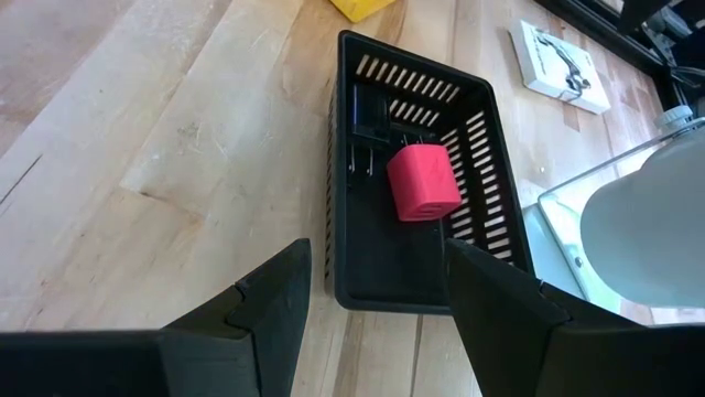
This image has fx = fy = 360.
How wide does the red cube at pixel column 421, row 182 measure?
0.039 m
Find the bin and give the pixel.
column 364, row 265
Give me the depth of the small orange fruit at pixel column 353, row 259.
no small orange fruit visible
